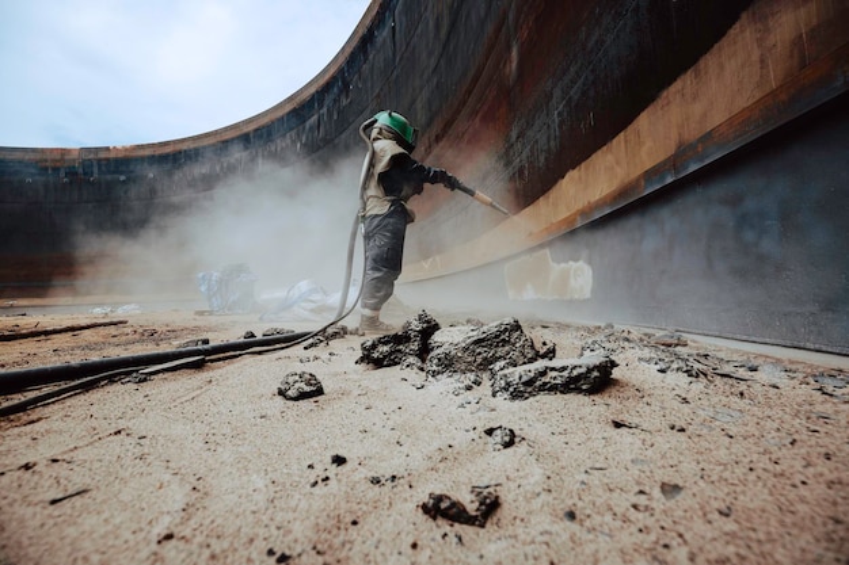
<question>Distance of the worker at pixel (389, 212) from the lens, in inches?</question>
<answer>approximately 124.4 in</answer>
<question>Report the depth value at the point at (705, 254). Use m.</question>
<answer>approximately 1.885 m</answer>
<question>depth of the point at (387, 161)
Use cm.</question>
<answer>approximately 307.3 cm</answer>
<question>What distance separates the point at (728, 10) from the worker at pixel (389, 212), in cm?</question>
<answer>approximately 224.4 cm</answer>
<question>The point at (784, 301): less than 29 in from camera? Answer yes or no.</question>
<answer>no</answer>
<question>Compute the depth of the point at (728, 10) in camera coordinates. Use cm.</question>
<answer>approximately 173.5 cm</answer>
